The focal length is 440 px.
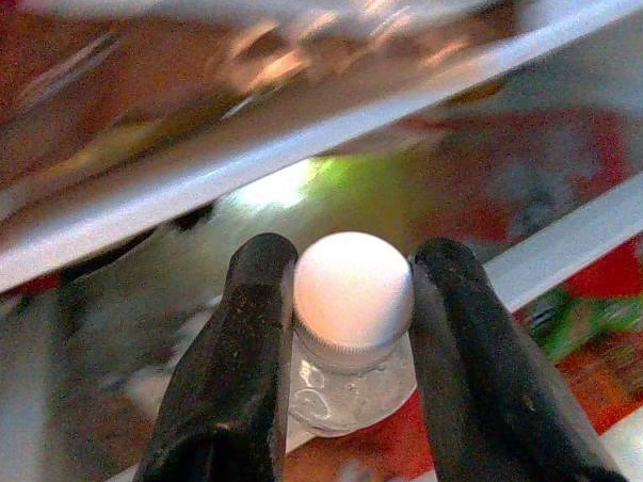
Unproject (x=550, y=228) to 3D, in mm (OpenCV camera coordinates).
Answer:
(105, -6, 199)

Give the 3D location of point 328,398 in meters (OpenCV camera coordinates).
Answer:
(0.002, 0.037, 0.103)

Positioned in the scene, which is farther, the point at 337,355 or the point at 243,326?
the point at 337,355

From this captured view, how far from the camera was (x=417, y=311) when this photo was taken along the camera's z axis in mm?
89

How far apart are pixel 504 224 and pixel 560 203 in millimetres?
36

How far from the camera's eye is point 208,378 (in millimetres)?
60

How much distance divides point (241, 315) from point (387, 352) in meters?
0.036

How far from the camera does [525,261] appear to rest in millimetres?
187

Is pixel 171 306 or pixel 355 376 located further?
pixel 171 306

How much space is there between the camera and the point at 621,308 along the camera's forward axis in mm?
255

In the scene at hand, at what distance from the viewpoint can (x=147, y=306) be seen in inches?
8.81

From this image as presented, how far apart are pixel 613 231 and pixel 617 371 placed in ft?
0.440

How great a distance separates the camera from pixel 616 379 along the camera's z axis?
0.274m

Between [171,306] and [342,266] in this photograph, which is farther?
[171,306]

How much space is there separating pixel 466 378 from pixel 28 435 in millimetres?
176

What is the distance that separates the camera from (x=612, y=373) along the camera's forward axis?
27.5cm

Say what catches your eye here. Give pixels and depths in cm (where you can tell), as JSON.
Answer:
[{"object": "small clear bottle", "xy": [351, 389]}, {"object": "round white cap", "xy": [353, 291], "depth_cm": 9.1}]

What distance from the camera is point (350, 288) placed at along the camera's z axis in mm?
92
